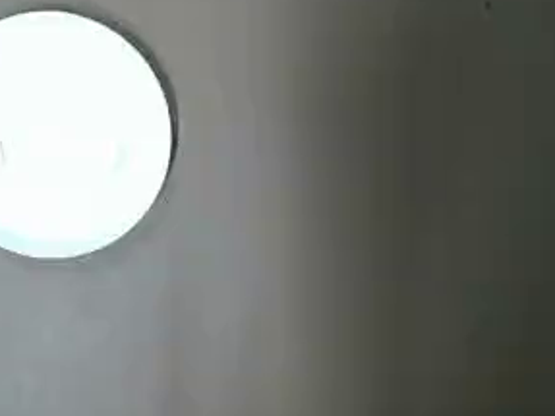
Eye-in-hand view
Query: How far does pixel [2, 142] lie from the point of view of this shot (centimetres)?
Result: Close to 55.7 centimetres.
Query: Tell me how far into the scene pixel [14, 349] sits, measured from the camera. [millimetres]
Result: Depth: 582 millimetres.
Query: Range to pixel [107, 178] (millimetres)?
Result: I'd say 570 millimetres.
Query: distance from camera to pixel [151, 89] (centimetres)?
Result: Close to 55.7 centimetres.
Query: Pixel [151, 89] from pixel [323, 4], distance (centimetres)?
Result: Estimated: 14.2 centimetres.
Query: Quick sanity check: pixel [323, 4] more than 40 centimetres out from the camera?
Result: yes
